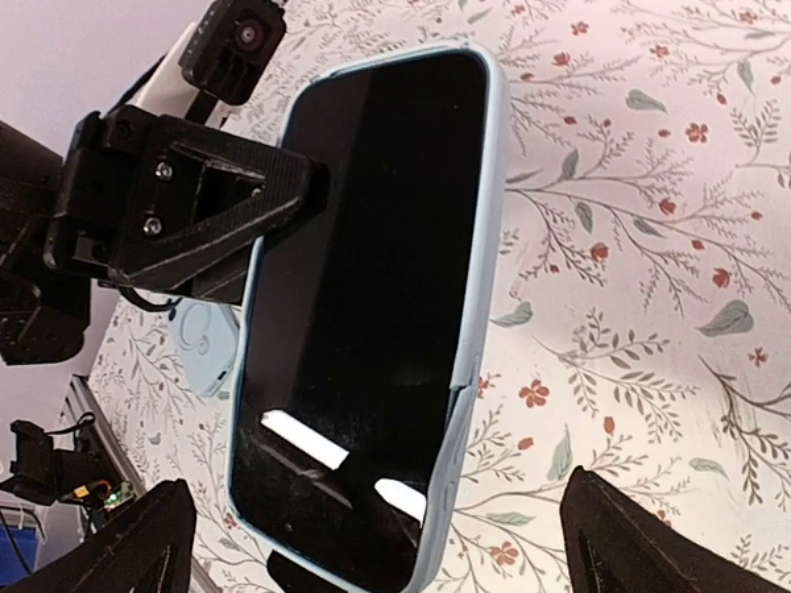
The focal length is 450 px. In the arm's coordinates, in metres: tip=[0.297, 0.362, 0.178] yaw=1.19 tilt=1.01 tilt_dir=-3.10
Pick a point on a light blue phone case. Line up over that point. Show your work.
Light blue phone case: at (496, 139)
Going straight down, the gripper lands at: (388, 507)
Error right in the picture: about 0.042 m
Error up in the picture: about 0.078 m
Picture right, in the arm's axes = (cos(yaw), sin(yaw)) = (cos(1.19), sin(1.19)) = (0.372, 0.928)
Picture up, in the arm's axes = (-sin(yaw), cos(yaw)) = (-0.928, 0.372)
Move = error right * picture right + error up * picture up = 0.042 * (0.372, 0.928) + 0.078 * (-0.928, 0.372) = (-0.057, 0.068) m
New position = tip + move = (0.297, 0.362) + (-0.057, 0.068) = (0.240, 0.430) m
Distance to move = sqrt((-0.057)^2 + 0.068^2) = 0.089 m
Lined up to begin with (within 0.02 m)? 0.089 >= 0.02, so no
